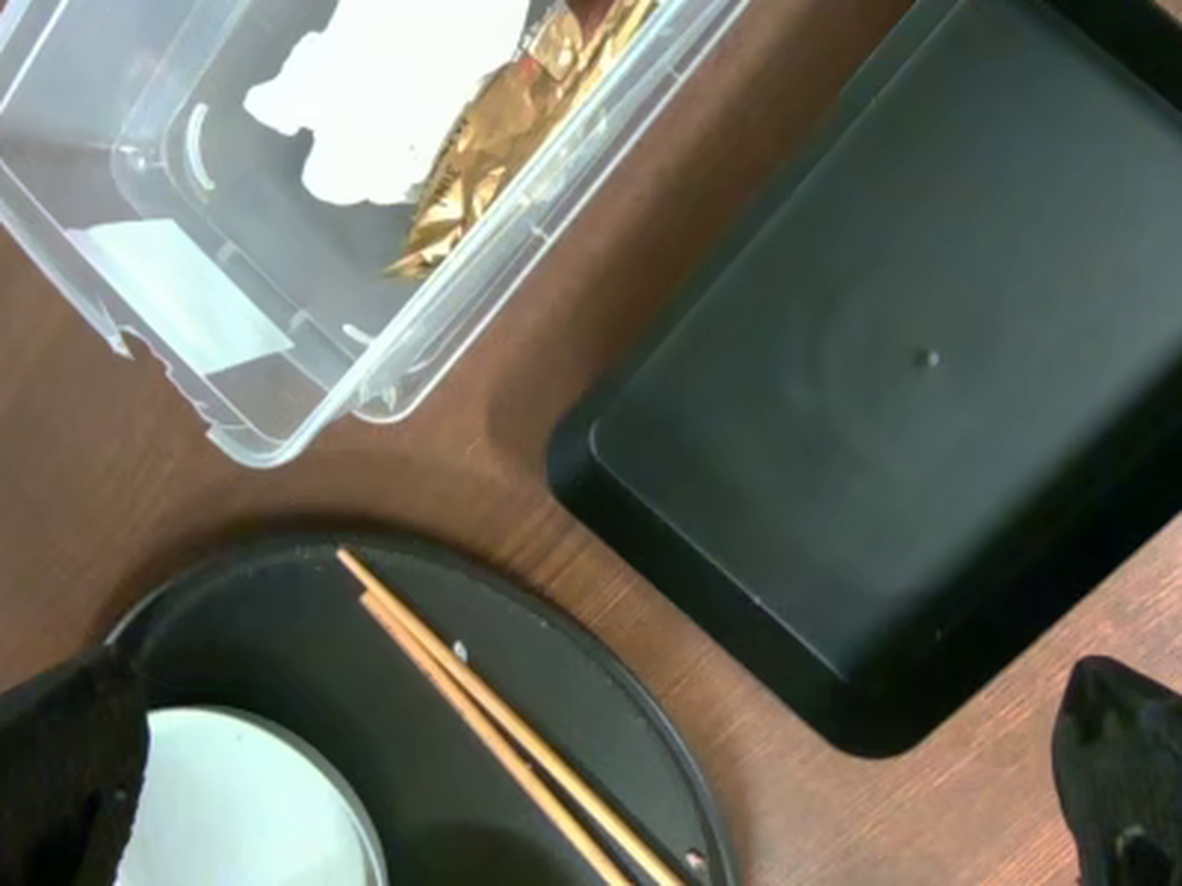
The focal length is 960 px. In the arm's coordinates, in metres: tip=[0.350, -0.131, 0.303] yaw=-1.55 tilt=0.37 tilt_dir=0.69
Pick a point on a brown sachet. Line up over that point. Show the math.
Brown sachet: at (533, 93)
Where the gripper would land: (778, 335)
Offset right in the image ≈ -0.094 m
Offset up in the image ≈ 0.096 m
Image right, in the arm's axes = (cos(yaw), sin(yaw)) = (cos(-1.55), sin(-1.55)) = (0.021, -1.000)
Image up, in the arm's axes = (-sin(yaw), cos(yaw)) = (1.000, 0.021)
Move = offset right × image right + offset up × image up = -0.094 × (0.021, -1.000) + 0.096 × (1.000, 0.021) = (0.094, 0.096) m
Target = tip + move = (0.350, -0.131) + (0.094, 0.096) = (0.444, -0.035) m
Length of the move = √(0.094² + 0.096²) = 0.134 m
Lined up to begin with (within 0.02 m)? 0.134 ≥ 0.02, so no
